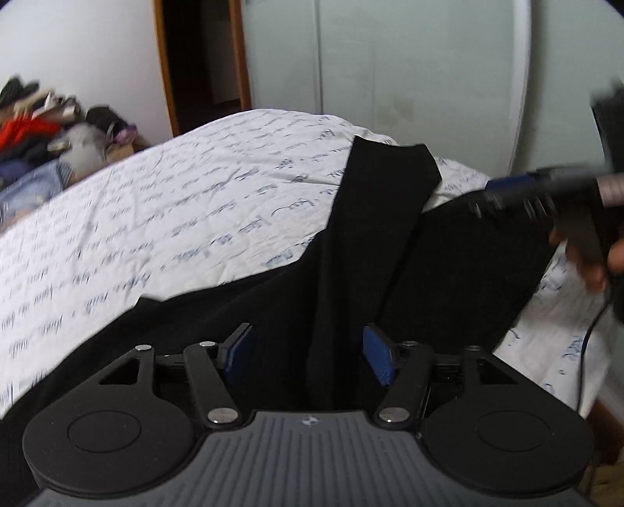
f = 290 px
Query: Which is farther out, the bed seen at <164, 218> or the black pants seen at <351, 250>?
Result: The bed
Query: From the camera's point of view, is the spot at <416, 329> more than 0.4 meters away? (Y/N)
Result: N
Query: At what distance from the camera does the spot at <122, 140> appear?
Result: 1.857 meters
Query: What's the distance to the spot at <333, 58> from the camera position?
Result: 0.852 meters
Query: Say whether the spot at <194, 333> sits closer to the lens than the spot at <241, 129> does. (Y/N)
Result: Y
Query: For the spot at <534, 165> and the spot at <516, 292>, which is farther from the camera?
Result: The spot at <534, 165>
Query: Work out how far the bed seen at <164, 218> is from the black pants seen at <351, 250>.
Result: 0.265 meters
